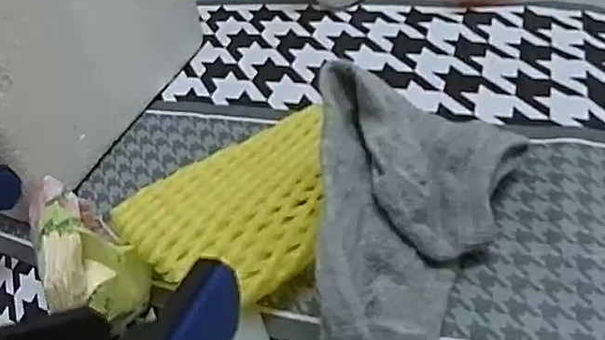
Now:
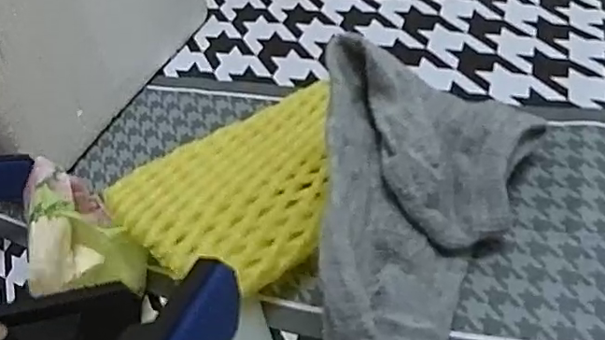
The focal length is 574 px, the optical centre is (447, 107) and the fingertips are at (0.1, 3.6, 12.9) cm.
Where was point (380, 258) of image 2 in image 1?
[372, 269]
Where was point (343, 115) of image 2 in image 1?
[335, 137]
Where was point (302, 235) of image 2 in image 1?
[298, 248]
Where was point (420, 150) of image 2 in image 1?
[408, 169]
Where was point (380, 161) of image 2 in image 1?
[371, 179]
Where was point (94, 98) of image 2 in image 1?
[96, 123]
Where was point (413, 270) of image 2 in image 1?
[404, 281]
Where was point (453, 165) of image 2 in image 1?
[439, 182]
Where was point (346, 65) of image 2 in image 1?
[338, 90]
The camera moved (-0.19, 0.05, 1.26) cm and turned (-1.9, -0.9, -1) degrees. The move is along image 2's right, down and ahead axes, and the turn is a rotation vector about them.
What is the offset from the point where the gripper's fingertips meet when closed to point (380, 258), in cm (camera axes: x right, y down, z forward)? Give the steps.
Same point in image 1: (372, 269)
Lens distortion: too large to triangulate
Depth ≈ 16.6 cm
Right of the camera = (x − centre x) × depth / focal length = (380 − 447) × 16.6 / 574 = -1.9 cm
Down from the camera = (y − centre y) × depth / focal length = (258 − 107) × 16.6 / 574 = 4.4 cm
From the fingertips = (right, down, depth) − fingertips = (-1.9, 4.4, 16.6) − (0.1, 3.6, 12.9) = (-2.0, 0.8, 3.7) cm
Between the fingers? no
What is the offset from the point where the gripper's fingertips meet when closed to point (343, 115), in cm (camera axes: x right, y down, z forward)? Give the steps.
Same point in image 1: (335, 137)
Lens distortion: small
With the camera's turn undone = (335, 137) rotated by (1.9, 0.9, 1) degrees = (344, 116)
Disparity in x = 344 − 343 = 1 px, too small to triangulate
Depth ≈ 16.1 cm
Right of the camera = (x − centre x) × depth / focal length = (343 − 447) × 16.1 / 574 = -2.9 cm
Down from the camera = (y − centre y) × depth / focal length = (115 − 107) × 16.1 / 574 = 0.2 cm
From the fingertips = (right, down, depth) − fingertips = (-2.9, 0.2, 16.1) − (0.1, 3.6, 12.9) = (-3.0, -3.4, 3.2) cm
Between the fingers? no
